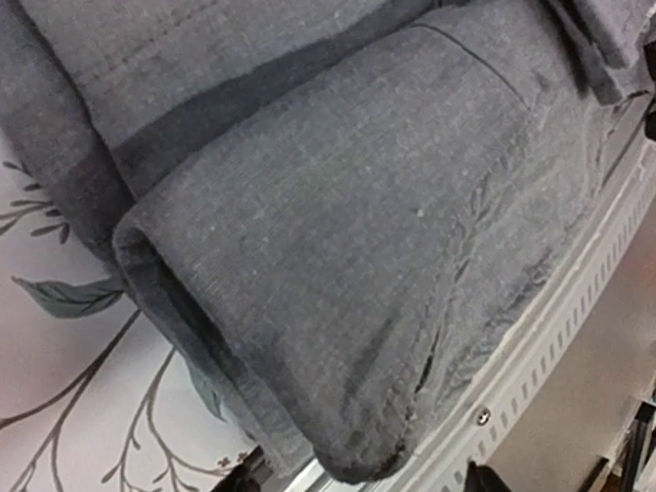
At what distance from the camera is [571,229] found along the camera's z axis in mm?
149

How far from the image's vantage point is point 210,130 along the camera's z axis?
0.353 feet

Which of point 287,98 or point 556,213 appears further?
point 556,213

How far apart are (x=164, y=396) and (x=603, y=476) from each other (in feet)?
1.955

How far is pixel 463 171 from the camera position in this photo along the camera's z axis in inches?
4.43

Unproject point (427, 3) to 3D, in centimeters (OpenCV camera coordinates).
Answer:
(2.9, -7.2, 13.2)

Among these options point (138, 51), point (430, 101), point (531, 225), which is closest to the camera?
point (138, 51)

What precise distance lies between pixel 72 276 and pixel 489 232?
10.7 centimetres

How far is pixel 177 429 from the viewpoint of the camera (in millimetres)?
136

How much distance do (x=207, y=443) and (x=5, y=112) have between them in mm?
111

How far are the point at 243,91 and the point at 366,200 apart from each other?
3.9cm

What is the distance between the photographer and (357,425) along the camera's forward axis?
0.093m

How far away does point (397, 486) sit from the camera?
0.701 ft

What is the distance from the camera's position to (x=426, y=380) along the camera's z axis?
4.10 inches

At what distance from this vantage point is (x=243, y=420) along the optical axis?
0.427ft

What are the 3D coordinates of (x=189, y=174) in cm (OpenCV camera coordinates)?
(-2.6, -1.3, 8.9)

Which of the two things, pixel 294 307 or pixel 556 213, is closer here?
pixel 294 307

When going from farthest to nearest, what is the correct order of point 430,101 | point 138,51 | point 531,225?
point 531,225
point 430,101
point 138,51

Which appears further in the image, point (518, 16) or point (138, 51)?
point (518, 16)

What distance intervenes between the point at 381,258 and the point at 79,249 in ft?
0.233

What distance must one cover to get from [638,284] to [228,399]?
1.347 ft

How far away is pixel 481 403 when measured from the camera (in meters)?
0.239

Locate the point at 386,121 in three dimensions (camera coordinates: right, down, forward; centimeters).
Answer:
(1.3, -2.7, 10.4)
